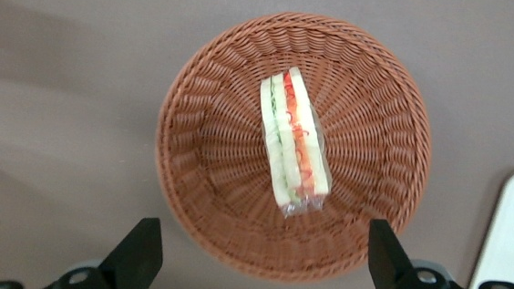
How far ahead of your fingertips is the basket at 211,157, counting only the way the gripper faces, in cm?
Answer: Something like 25.5 centimeters.
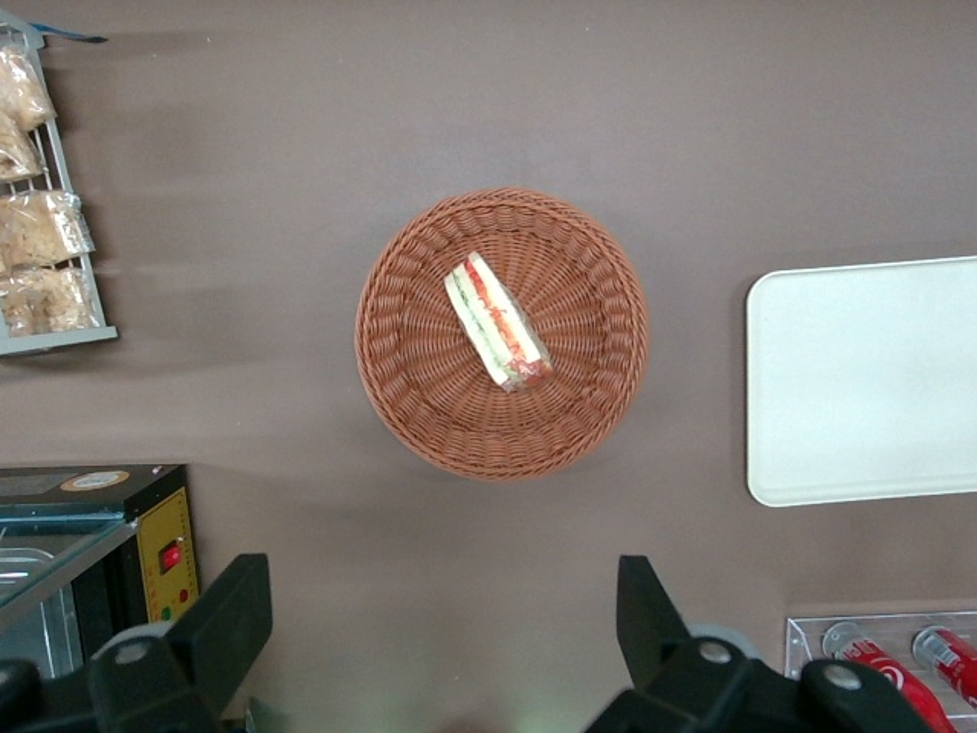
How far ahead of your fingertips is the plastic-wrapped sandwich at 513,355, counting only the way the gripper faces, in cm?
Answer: Something like 37.1 centimeters.
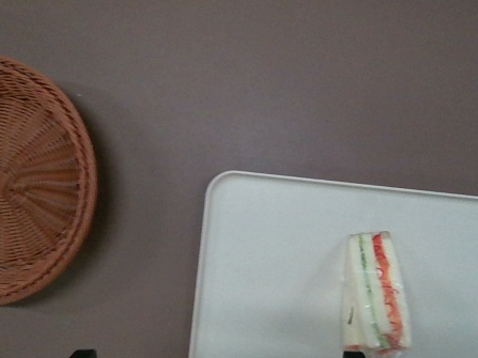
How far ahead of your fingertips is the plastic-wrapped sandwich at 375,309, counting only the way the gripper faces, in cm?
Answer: Something like 28.8 centimeters.
